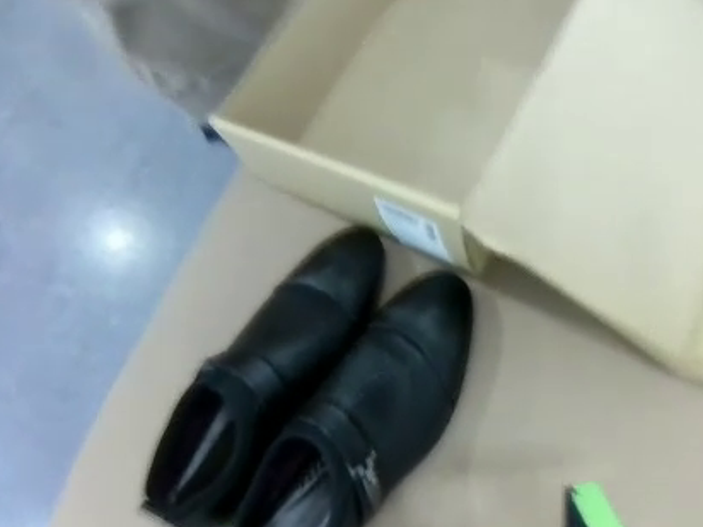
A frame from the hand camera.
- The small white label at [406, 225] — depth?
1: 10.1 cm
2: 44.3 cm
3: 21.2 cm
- 2
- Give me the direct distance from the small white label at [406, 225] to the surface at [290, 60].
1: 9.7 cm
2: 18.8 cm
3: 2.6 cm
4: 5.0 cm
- 2
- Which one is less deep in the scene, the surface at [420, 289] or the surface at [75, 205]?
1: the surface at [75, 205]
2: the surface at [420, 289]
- 2
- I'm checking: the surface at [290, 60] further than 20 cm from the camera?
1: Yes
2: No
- 1
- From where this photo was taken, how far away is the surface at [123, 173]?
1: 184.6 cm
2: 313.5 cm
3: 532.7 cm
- 1
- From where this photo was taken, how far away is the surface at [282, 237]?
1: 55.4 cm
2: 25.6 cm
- 1
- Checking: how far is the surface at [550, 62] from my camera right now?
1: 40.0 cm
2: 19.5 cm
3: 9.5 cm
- 1
